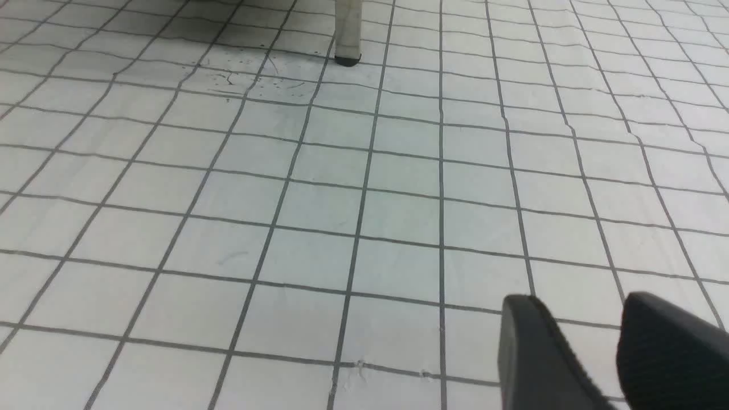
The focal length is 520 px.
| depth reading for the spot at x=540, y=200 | 34.1cm. |
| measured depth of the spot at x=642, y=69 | 48.7cm. |
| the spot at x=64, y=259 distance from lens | 27.6cm. |
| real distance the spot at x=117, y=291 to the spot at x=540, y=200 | 25.8cm. |
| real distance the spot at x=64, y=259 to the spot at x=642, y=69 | 49.7cm. |
